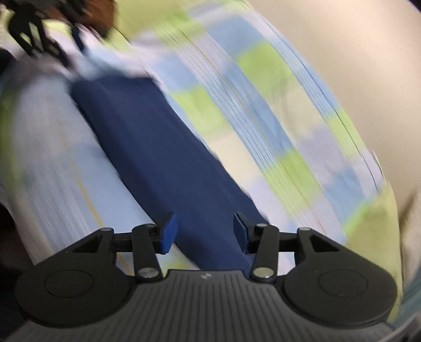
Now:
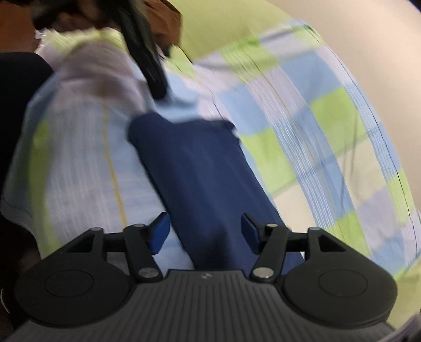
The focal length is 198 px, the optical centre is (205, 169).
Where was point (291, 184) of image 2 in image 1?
[227, 132]
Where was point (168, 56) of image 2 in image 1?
[105, 37]
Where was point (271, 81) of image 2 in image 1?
[199, 47]
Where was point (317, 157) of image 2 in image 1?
[249, 106]
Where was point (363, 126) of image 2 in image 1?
[294, 76]
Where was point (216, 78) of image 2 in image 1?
[150, 52]
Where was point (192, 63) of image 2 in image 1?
[128, 43]
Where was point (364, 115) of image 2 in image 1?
[293, 64]
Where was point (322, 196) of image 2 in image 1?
[259, 140]
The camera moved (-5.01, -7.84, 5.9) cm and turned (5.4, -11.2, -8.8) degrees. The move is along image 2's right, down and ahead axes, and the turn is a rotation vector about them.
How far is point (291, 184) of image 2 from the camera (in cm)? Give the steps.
Same point in image 1: (227, 132)
Lens distortion: too large to triangulate
Estimated depth: about 52.1 cm
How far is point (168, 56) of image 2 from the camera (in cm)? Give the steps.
Same point in image 1: (105, 37)
Lens distortion: too large to triangulate
Estimated depth: about 50.8 cm
